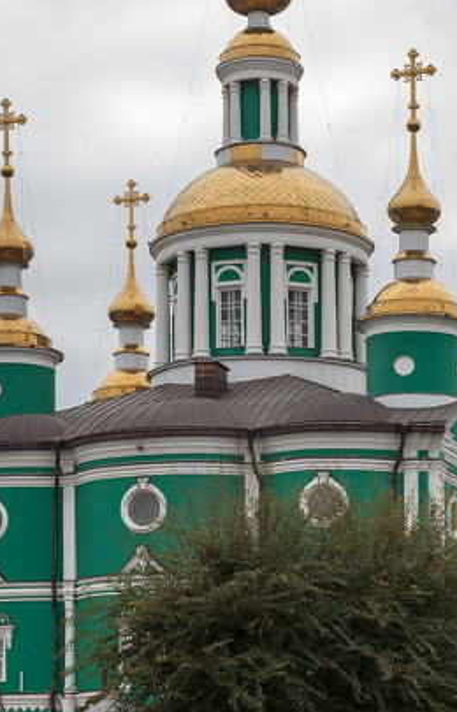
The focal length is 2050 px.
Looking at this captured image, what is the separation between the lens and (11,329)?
5228 centimetres

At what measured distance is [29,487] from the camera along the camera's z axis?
158ft

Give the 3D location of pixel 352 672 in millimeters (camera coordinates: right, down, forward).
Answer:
(1267, 3234, 20978)

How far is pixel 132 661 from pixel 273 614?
1.56 meters

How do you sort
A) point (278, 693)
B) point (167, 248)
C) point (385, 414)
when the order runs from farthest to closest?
point (167, 248), point (385, 414), point (278, 693)

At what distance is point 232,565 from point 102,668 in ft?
6.06

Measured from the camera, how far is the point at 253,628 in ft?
68.8

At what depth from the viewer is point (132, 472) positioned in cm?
4614

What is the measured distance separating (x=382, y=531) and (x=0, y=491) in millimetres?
26808

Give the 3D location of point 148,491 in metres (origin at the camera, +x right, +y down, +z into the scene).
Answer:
(-1.79, 3.02, 45.88)

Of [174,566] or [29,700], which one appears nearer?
[174,566]

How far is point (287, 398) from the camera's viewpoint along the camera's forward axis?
47.9m

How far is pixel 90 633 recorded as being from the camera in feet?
74.7

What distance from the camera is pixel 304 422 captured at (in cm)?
4514

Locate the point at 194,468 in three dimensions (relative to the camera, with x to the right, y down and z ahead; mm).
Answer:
(-759, 2491, 45501)

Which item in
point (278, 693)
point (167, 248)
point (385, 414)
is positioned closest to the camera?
point (278, 693)

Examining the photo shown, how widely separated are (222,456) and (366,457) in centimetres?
323

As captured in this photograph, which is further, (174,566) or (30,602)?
(30,602)

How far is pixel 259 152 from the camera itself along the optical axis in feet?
179

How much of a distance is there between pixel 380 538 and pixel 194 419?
2381 centimetres

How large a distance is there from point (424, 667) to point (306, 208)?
32.3 m

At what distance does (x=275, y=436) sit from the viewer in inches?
1796

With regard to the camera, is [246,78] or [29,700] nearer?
[29,700]
